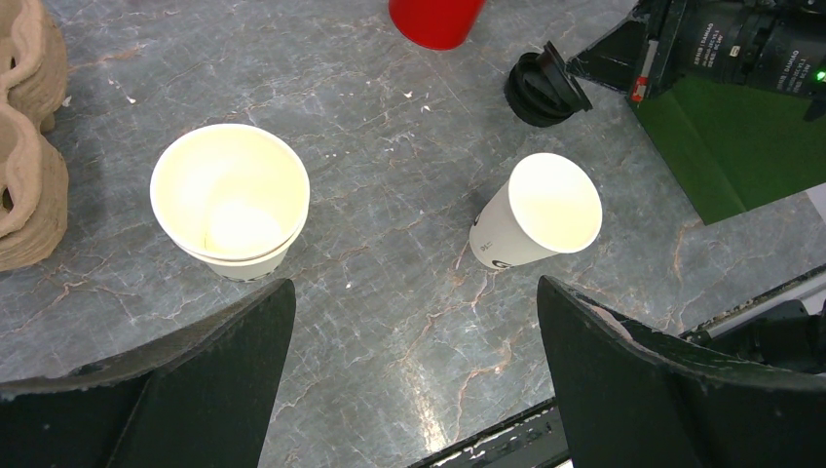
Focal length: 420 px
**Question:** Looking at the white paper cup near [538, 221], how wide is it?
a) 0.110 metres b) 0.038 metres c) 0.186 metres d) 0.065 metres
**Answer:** a) 0.110 metres

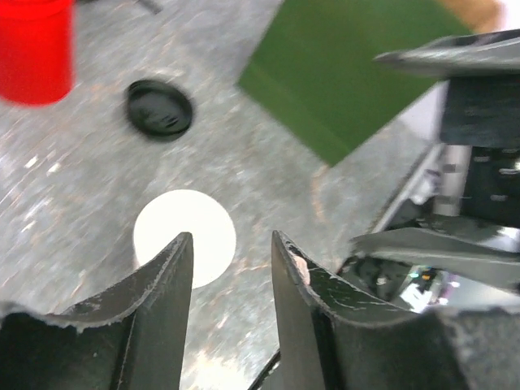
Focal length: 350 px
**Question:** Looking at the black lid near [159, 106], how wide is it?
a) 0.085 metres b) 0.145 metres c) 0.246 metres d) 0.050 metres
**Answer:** a) 0.085 metres

